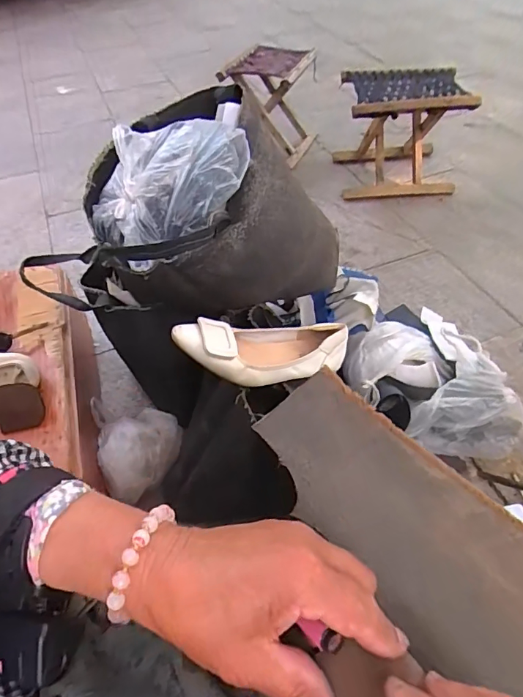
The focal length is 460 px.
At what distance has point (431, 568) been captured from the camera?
0.26 m

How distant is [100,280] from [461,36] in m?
1.38

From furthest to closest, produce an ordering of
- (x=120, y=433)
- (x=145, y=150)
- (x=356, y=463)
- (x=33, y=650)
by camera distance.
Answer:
(x=120, y=433) → (x=145, y=150) → (x=356, y=463) → (x=33, y=650)

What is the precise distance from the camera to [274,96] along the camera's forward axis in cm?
118.4

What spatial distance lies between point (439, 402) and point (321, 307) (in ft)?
0.74

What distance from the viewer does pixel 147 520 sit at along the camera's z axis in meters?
0.23

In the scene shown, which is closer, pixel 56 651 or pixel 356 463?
pixel 56 651

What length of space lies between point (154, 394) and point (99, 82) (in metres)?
2.04

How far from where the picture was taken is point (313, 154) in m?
1.32

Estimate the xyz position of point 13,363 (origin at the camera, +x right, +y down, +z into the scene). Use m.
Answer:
(-0.325, 0.020, 0.602)

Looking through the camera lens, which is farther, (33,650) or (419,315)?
(419,315)

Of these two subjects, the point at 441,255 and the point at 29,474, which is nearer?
the point at 29,474

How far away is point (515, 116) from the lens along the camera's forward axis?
4.079 feet

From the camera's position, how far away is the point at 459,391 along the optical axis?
2.178 feet

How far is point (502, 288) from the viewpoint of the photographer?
94.8 cm

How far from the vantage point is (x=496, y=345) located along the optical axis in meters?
0.86

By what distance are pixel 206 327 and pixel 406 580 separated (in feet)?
1.20

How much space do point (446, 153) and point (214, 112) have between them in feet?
2.92

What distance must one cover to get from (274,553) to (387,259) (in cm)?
92.1

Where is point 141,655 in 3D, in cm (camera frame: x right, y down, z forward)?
(-6.4, 16.4, 24.6)

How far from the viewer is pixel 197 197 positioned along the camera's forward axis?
522mm

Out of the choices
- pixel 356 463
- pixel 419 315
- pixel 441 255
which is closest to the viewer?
pixel 356 463

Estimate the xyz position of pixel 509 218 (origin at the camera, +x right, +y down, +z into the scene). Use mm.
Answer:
(582, -305, 1078)
